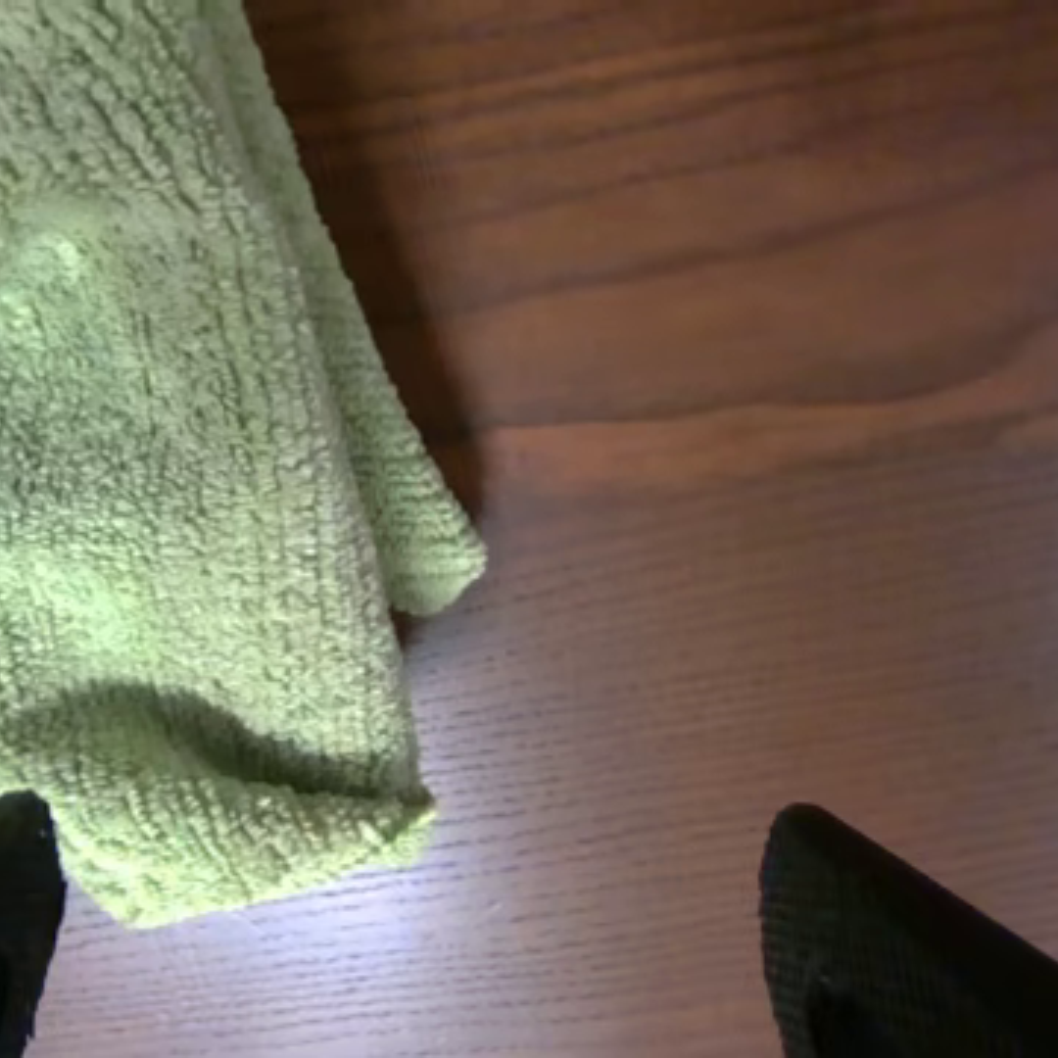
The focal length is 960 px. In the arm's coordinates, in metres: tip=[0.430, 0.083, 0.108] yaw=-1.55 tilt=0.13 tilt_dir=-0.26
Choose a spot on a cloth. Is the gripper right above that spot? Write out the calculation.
Cloth: at (1, 468)
Going straight down, the gripper lands at: (390, 624)
Offset right in the picture ≈ -0.061 m
Offset up in the picture ≈ 0.025 m
Picture right, in the arm's axes = (cos(yaw), sin(yaw)) = (cos(-1.55), sin(-1.55)) = (0.021, -1.000)
Picture up, in the arm's axes = (-sin(yaw), cos(yaw)) = (1.000, 0.021)
Move = offset right · picture right + offset up · picture up = -0.061 · (0.021, -1.000) + 0.025 · (1.000, 0.021) = (0.024, 0.062) m
Goal = tip + move = (0.430, 0.083) + (0.024, 0.062) = (0.454, 0.145) m
Length of the move = √(0.024² + 0.062²) = 0.066 m
Lined up (within 0.02 m)? 0.066 ≥ 0.02, so no
